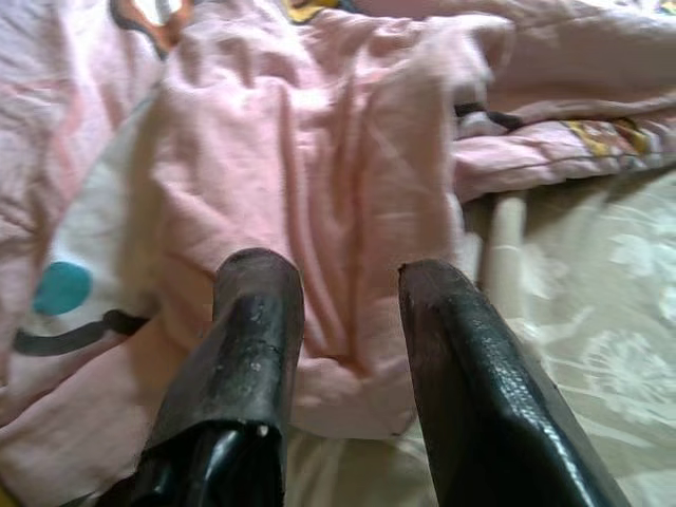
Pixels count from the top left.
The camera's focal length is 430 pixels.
what is distance of the spot at 479,165 to the camera
I need it in cm. Answer in a sentence.
Answer: The spot at 479,165 lies at roughly 28.5 cm from the camera.
what is distance of the spot at 351,256 to the camera
I need it in cm. Answer in a sentence.
Answer: The spot at 351,256 lies at roughly 19.5 cm from the camera.
what is distance of the spot at 114,134 to the camera
I need it in cm. Answer in a sentence.
Answer: The spot at 114,134 lies at roughly 25.5 cm from the camera.
